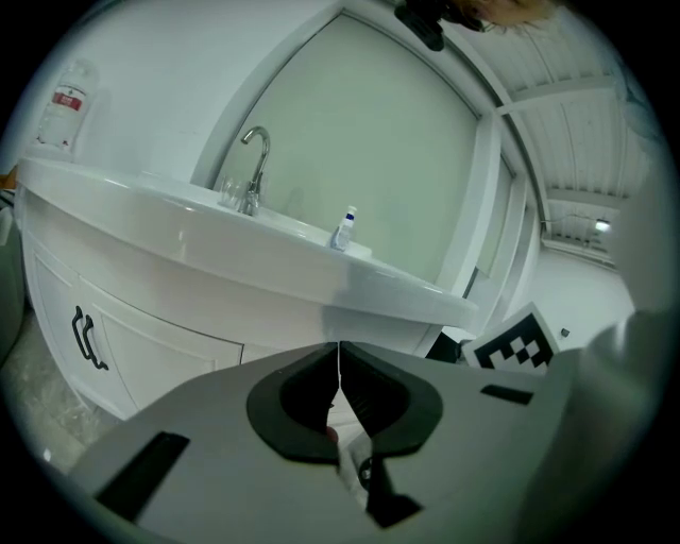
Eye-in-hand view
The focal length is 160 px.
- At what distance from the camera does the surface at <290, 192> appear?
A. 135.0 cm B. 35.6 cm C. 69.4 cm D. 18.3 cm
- C
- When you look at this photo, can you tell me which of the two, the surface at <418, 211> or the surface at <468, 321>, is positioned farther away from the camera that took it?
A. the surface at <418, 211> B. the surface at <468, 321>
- A
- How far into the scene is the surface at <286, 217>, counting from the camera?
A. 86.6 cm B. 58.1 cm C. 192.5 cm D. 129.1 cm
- B
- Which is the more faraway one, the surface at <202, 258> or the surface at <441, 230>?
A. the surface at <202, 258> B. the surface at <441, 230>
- B
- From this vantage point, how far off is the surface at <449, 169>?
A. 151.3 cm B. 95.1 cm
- B
